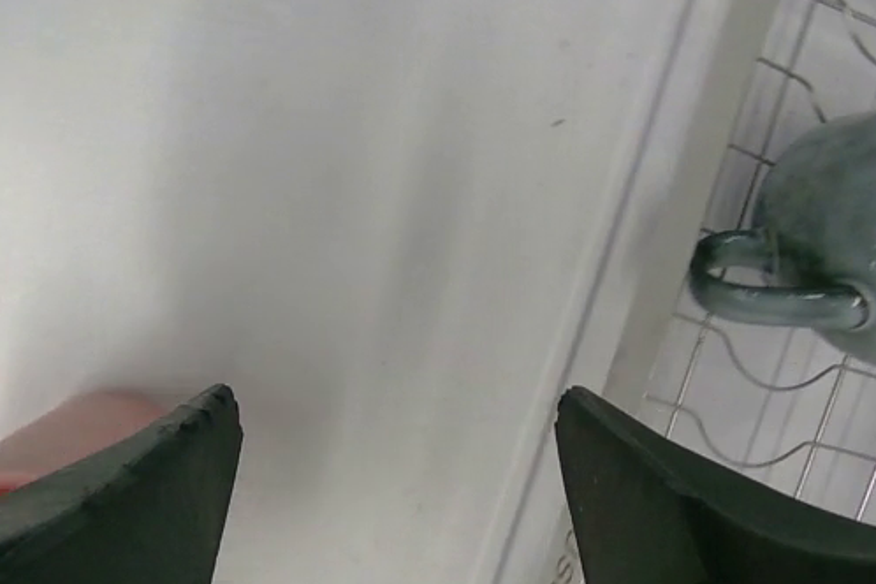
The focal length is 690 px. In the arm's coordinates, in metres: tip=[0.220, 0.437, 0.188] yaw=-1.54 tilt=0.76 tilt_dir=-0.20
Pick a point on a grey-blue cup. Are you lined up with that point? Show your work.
Grey-blue cup: pixel (854, 238)
Spot straight below the gripper: (324, 304)
Gap right in the image ≈ 0.174 m
Gap up in the image ≈ 0.033 m
Image right, in the arm's axes = (cos(yaw), sin(yaw)) = (cos(-1.54), sin(-1.54)) = (0.031, -1.000)
Image up, in the arm's axes = (-sin(yaw), cos(yaw)) = (1.000, 0.031)
Move = gap right * image right + gap up * image up = 0.174 * (0.031, -1.000) + 0.033 * (1.000, 0.031) = (0.038, -0.173) m
Target = tip + move = (0.220, 0.437) + (0.038, -0.173) = (0.258, 0.264) m
Length of the move = sqrt(0.038^2 + (-0.173)^2) = 0.177 m
Lined up (within 0.02 m)? 0.177 >= 0.02, so no
